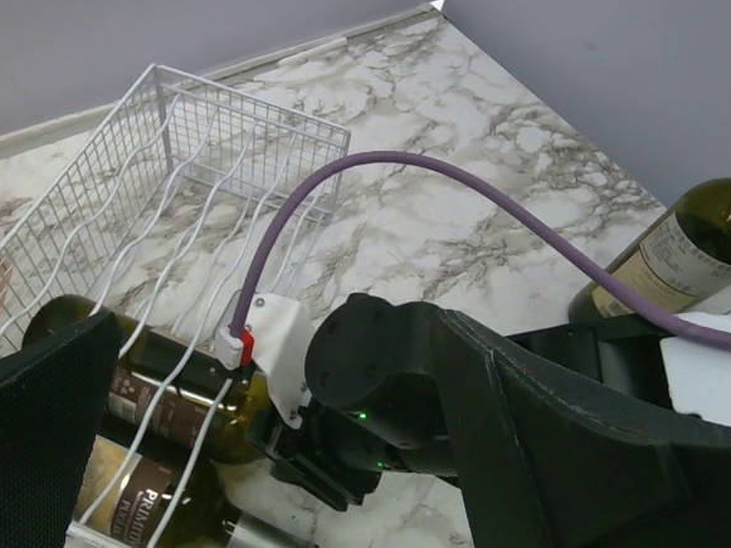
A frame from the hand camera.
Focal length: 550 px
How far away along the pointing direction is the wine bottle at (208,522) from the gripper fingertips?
1.9 cm
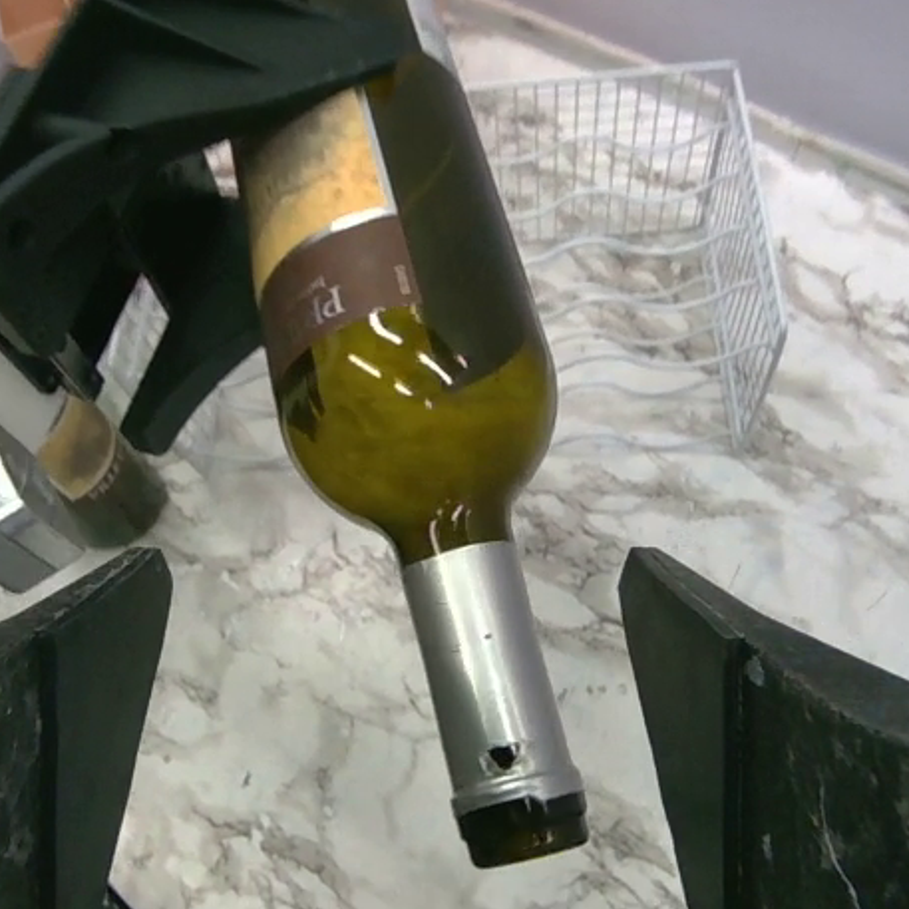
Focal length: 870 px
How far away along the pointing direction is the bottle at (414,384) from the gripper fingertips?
5.9 cm
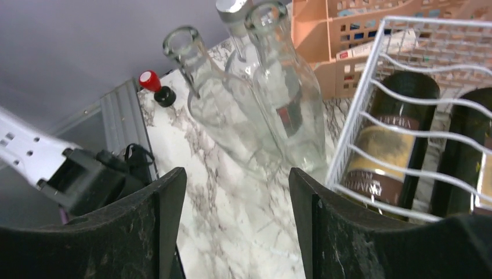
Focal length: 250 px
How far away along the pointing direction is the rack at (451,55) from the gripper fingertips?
16.4 cm
